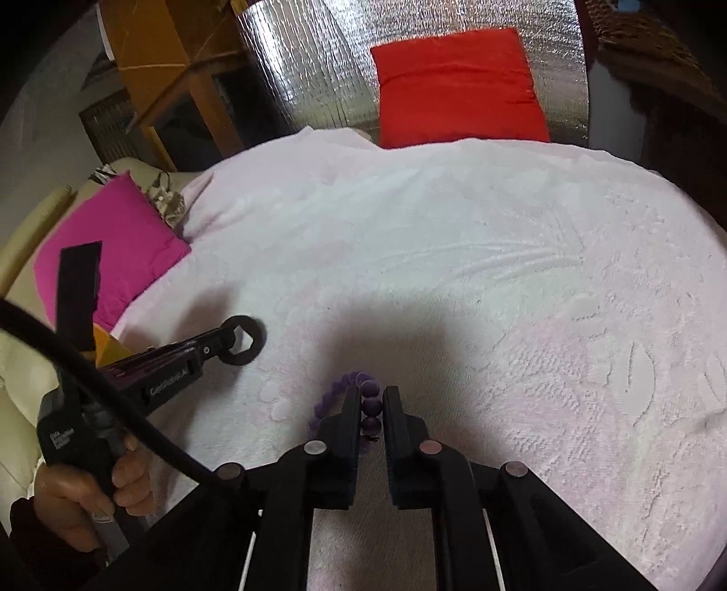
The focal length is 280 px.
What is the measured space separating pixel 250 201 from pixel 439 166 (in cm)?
34.4

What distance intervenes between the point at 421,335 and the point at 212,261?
0.341 m

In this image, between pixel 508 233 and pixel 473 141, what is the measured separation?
0.277 meters

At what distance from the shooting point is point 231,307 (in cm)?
26.7

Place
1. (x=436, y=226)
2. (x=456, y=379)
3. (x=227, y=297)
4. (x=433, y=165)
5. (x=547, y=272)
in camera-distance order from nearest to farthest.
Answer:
(x=456, y=379) < (x=547, y=272) < (x=436, y=226) < (x=227, y=297) < (x=433, y=165)

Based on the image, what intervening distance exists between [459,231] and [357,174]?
254 mm

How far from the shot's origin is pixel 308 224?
0.330m

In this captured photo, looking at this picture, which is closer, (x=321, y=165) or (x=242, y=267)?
(x=242, y=267)

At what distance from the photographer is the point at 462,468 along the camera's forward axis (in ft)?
0.213

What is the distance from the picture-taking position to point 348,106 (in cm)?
69.3

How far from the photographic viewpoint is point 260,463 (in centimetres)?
15.4

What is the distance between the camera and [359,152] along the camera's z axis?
0.439 meters

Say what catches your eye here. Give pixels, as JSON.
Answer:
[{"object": "purple bead bracelet", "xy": [370, 405]}, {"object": "bangle", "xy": [243, 341]}]

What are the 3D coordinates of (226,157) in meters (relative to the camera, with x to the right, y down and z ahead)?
(-0.460, -0.532, 0.719)

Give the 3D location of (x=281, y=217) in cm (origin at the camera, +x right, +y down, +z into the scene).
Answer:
(-12.9, -15.2, 38.3)

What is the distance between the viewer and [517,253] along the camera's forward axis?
0.197 m

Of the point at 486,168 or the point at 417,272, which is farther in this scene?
the point at 486,168

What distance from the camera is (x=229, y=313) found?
262 millimetres
